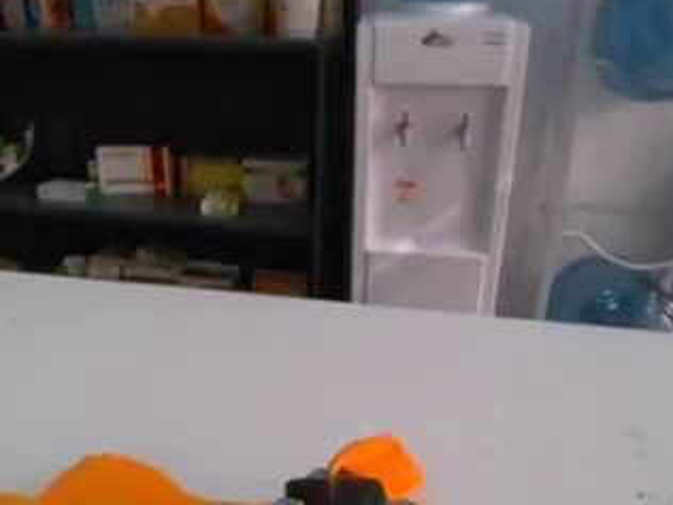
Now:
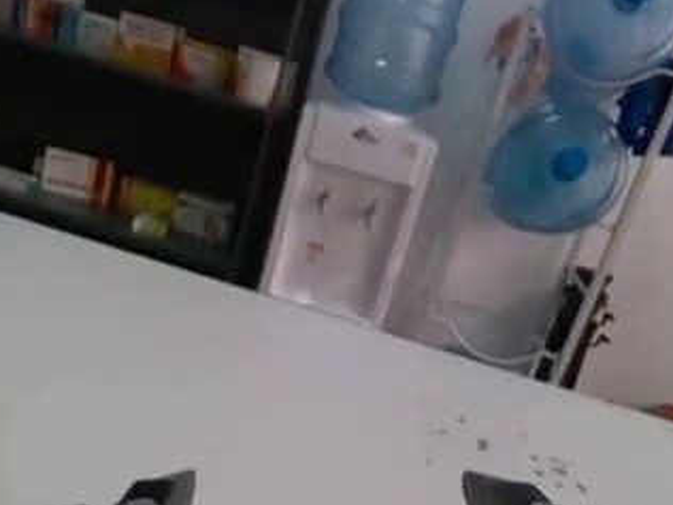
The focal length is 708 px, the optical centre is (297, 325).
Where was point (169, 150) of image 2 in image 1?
[223, 116]
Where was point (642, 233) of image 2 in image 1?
out of view
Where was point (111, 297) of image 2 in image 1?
[126, 372]
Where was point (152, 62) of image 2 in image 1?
[179, 24]
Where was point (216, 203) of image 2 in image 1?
[286, 161]
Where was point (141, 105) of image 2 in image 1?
[181, 74]
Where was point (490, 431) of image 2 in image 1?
out of view
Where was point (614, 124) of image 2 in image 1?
out of view
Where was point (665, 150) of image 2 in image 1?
out of view
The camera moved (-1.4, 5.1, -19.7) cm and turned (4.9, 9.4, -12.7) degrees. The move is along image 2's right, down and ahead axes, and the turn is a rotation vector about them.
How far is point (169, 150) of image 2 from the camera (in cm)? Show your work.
In image 1: (223, 116)
Lens distortion: small
Corrected for the turn = (223, 116) rotated by (-4.9, -9.4, 12.7) degrees = (148, 152)
Shift in x = 148 − 169 = -21 px
Pixels from centre = 148 − 297 = -149 px
Depth = (focal length × move right − pixels from centre × move ahead) ÷ shift = (708 × (-1.4) − (-149) × (-19.7)) ÷ (-21) = (-991.2 − 2935.3) ÷ (-21) = -3926.5 ÷ (-21) = 187.0 cm
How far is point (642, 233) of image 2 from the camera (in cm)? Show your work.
In image 1: out of view, so can't triangulate
Depth by eye ≈ 180.7 cm
